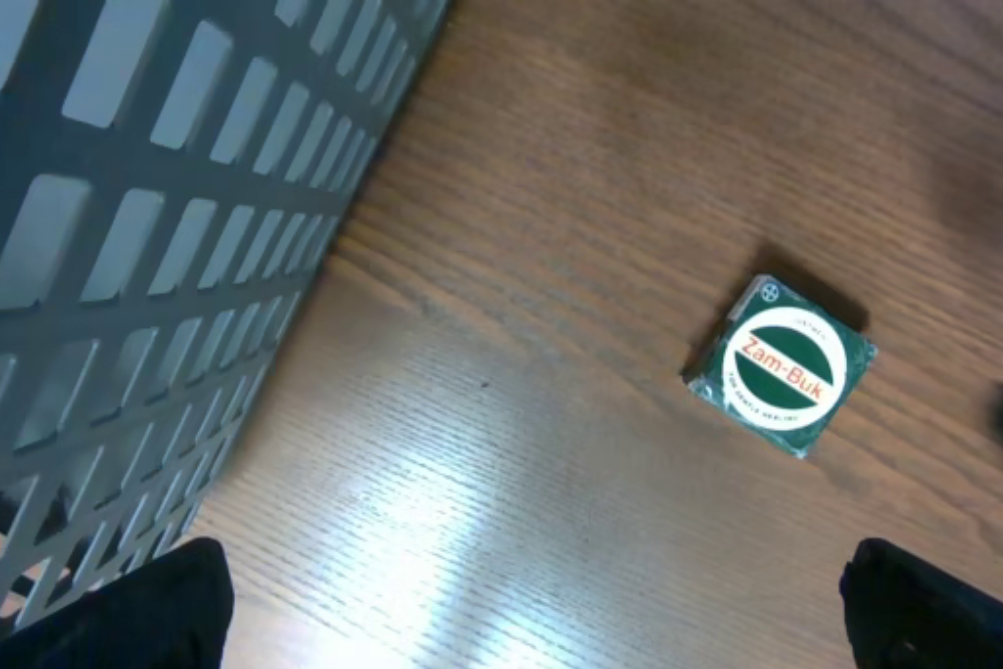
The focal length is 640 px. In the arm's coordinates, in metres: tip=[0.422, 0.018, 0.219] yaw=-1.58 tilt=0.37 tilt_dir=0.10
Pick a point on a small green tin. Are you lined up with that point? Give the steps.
Small green tin: pixel (784, 362)
Spot straight below the gripper: (546, 380)
Offset right in the picture ≈ 0.109 m
Offset up in the picture ≈ 0.014 m
Picture right, in the arm's axes = (cos(yaw), sin(yaw)) = (cos(-1.58), sin(-1.58)) = (-0.009, -1.000)
Picture up, in the arm's axes = (-sin(yaw), cos(yaw)) = (1.000, -0.009)
Move = offset right × picture right + offset up × picture up = 0.109 × (-0.009, -1.000) + 0.014 × (1.000, -0.009) = (0.013, -0.109) m
New position = tip + move = (0.422, 0.018) + (0.013, -0.109) = (0.435, -0.091) m
Distance to move = √(0.013² + (-0.109)²) = 0.110 m
Lined up (within 0.02 m)? 0.110 ≥ 0.02, so no
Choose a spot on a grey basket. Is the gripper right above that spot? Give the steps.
Grey basket: pixel (141, 135)
Spot straight below the gripper: (546, 380)
Offset right in the picture ≈ -0.078 m
Offset up in the picture ≈ 0.073 m
Picture right, in the arm's axes = (cos(yaw), sin(yaw)) = (cos(-1.58), sin(-1.58)) = (-0.009, -1.000)
Picture up, in the arm's axes = (-sin(yaw), cos(yaw)) = (1.000, -0.009)
Move = offset right × picture right + offset up × picture up = -0.078 × (-0.009, -1.000) + 0.073 × (1.000, -0.009) = (0.074, 0.077) m
New position = tip + move = (0.422, 0.018) + (0.074, 0.077) = (0.496, 0.095) m
Distance to move = √(0.074² + 0.077²) = 0.107 m
Lined up (within 0.02 m)? 0.107 ≥ 0.02, so no
